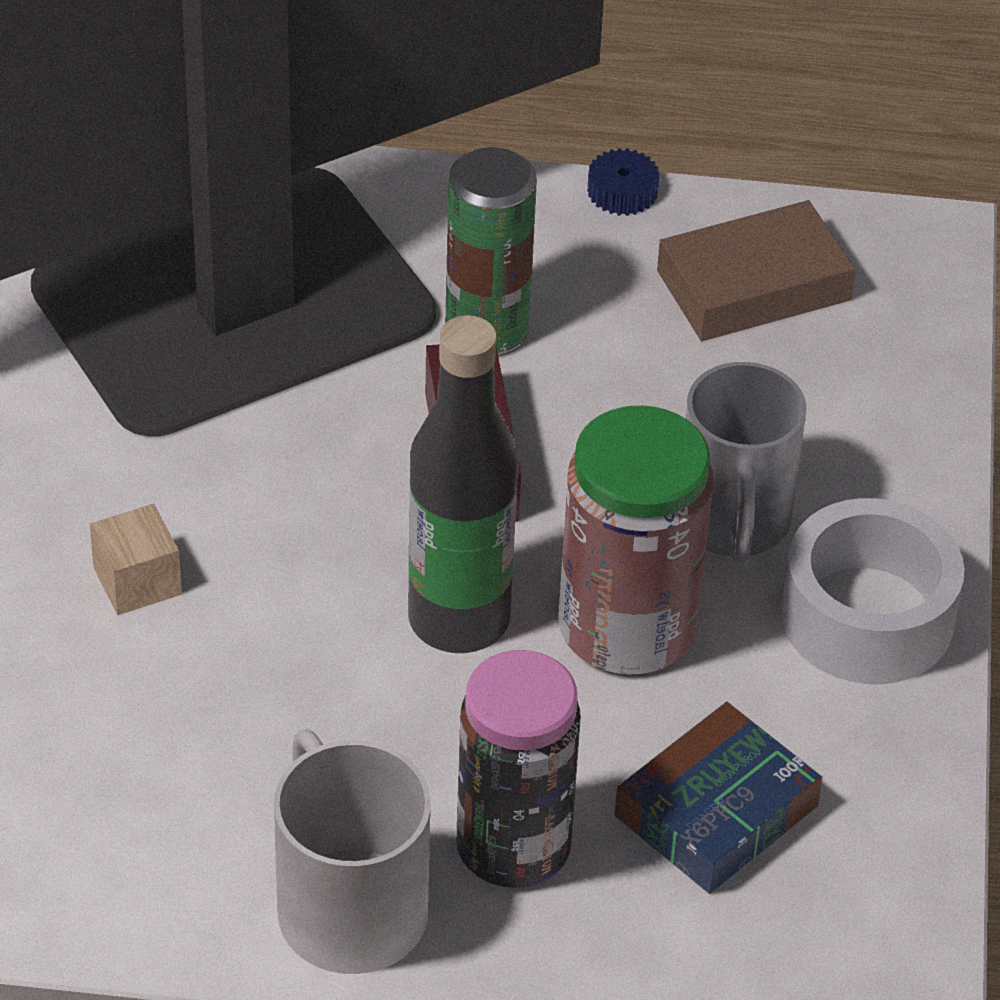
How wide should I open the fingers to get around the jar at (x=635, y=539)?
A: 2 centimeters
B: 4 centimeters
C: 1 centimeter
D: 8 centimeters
D
